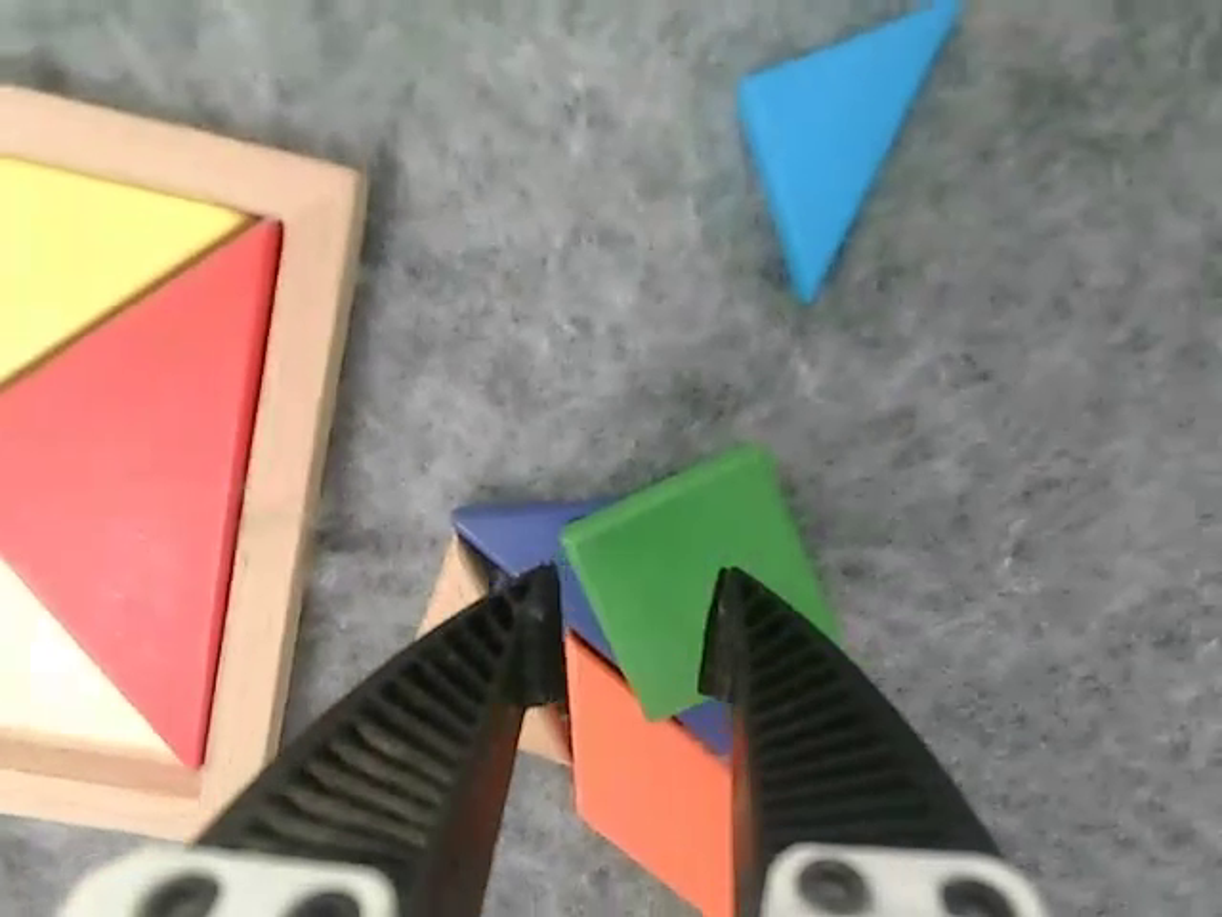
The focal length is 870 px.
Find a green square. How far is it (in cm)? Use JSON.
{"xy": [697, 564], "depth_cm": 14.2}
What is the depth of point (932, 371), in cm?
14.8
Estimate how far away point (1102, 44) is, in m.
0.14
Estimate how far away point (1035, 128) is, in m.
0.14
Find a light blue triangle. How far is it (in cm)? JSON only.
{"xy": [841, 119], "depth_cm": 13.1}
